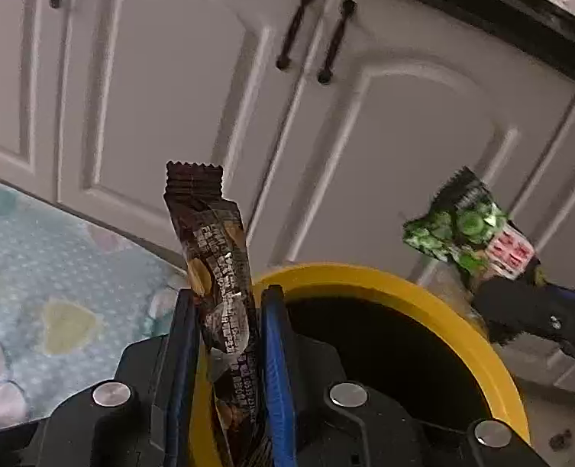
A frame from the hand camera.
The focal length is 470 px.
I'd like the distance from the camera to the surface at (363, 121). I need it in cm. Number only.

67.7

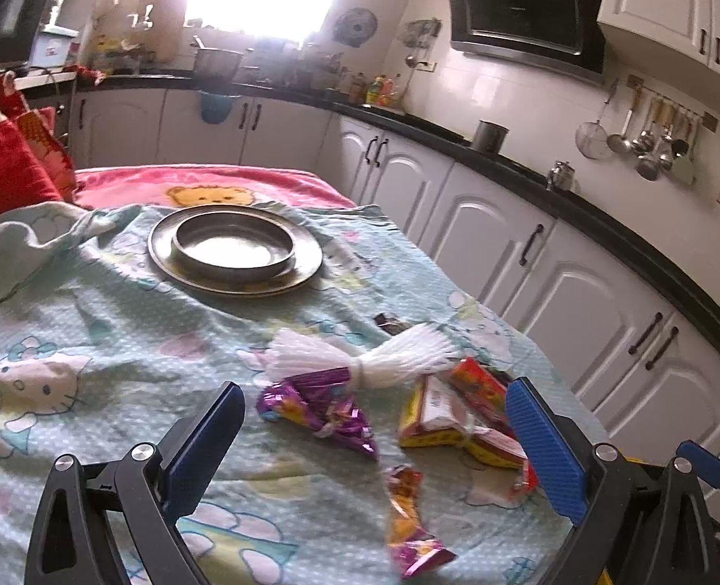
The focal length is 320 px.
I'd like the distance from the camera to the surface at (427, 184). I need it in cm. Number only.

105.9

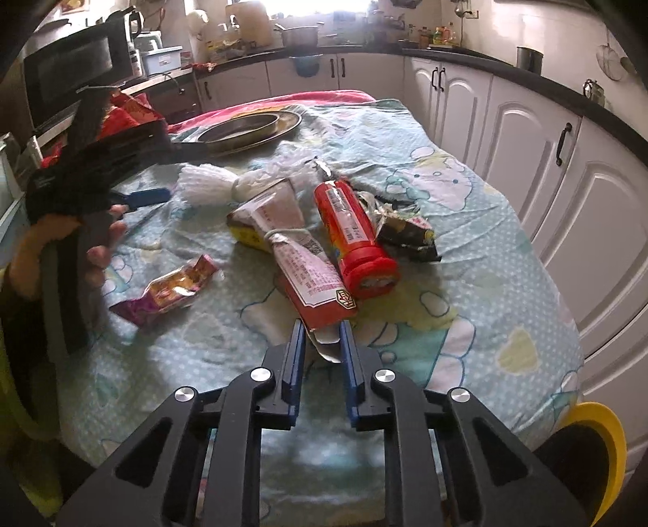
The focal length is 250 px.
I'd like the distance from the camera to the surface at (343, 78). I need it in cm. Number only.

116.3

